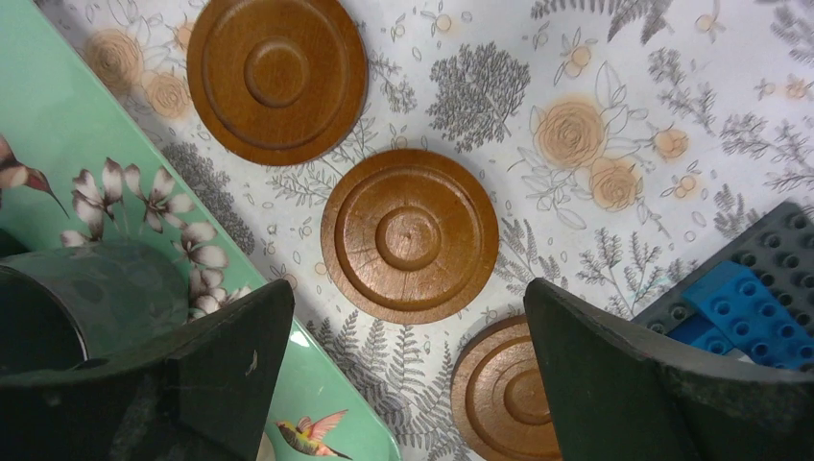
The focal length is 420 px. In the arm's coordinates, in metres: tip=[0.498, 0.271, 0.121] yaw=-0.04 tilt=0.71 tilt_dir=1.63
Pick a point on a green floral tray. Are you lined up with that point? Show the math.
Green floral tray: pixel (77, 153)
Spot straight below the gripper: (427, 235)
Error right in the image ≈ -0.231 m
Error up in the image ≈ 0.053 m
Image right, in the arm's axes = (cos(yaw), sin(yaw)) = (cos(-0.04), sin(-0.04)) = (0.999, -0.040)
Image up, in the arm's axes = (-sin(yaw), cos(yaw)) = (0.040, 0.999)
Move = error right × image right + error up × image up = -0.231 × (0.999, -0.040) + 0.053 × (0.040, 0.999) = (-0.229, 0.062) m
New position = tip + move = (0.498, 0.271) + (-0.229, 0.062) = (0.269, 0.333) m
Length of the move = √((-0.229)² + 0.062²) = 0.237 m
Lined up (within 0.02 m)? 0.237 ≥ 0.02, so no
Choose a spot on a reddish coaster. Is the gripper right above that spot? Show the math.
Reddish coaster: pixel (408, 218)
Spot straight below the gripper: (427, 235)
Error right in the image ≈ -0.011 m
Error up in the image ≈ 0.011 m
Image right, in the arm's axes = (cos(yaw), sin(yaw)) = (cos(-0.04), sin(-0.04)) = (0.999, -0.040)
Image up, in the arm's axes = (-sin(yaw), cos(yaw)) = (0.040, 0.999)
Move = error right × image right + error up × image up = -0.011 × (0.999, -0.040) + 0.011 × (0.040, 0.999) = (-0.011, 0.011) m
New position = tip + move = (0.498, 0.271) + (-0.011, 0.011) = (0.487, 0.282) m
Length of the move = √((-0.011)² + 0.011²) = 0.016 m
Lined up (within 0.02 m)? 0.016 < 0.02, so yes
